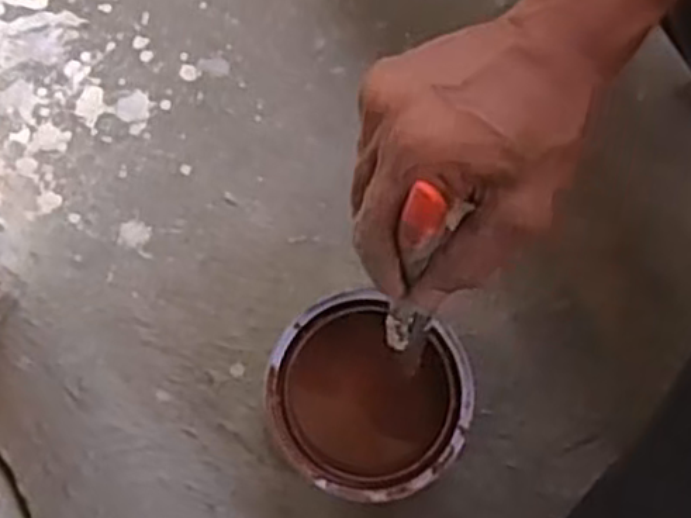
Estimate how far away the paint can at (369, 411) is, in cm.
55.4
